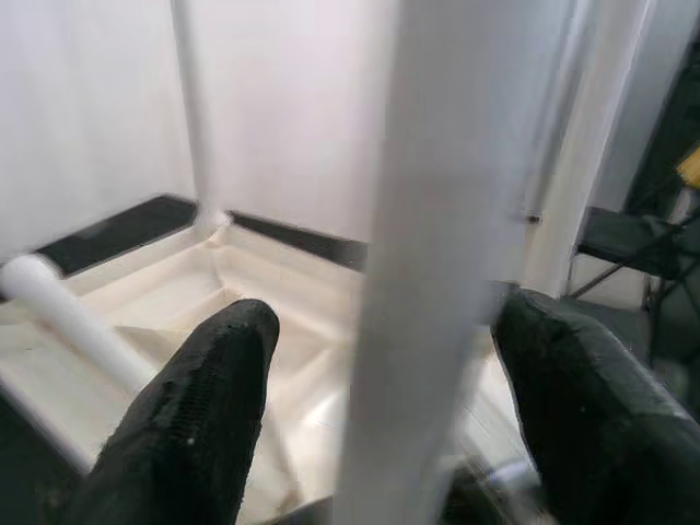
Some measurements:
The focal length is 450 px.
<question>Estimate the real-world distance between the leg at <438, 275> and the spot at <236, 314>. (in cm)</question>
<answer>My estimate is 4.1 centimetres.</answer>
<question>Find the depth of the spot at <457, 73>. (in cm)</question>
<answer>7.1 centimetres, roughly.</answer>
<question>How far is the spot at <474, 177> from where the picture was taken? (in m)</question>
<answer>0.077 metres or so.</answer>
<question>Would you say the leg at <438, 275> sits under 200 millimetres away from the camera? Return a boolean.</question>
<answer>True</answer>
